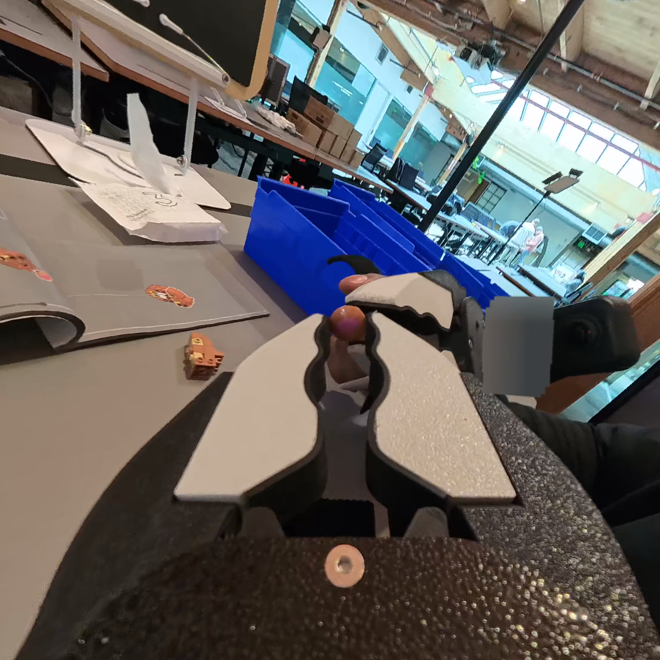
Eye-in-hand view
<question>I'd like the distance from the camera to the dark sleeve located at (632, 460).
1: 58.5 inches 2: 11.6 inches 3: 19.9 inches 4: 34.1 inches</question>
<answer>2</answer>
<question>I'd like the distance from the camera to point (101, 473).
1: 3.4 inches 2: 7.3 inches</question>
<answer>2</answer>
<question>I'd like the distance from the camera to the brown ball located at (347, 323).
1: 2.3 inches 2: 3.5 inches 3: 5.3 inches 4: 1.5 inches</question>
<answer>3</answer>
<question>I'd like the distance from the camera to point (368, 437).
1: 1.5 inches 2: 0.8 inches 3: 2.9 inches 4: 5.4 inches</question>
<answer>3</answer>
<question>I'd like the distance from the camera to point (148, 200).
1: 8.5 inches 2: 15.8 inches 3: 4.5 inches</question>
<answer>2</answer>
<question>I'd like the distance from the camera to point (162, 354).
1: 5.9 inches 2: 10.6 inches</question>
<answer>2</answer>
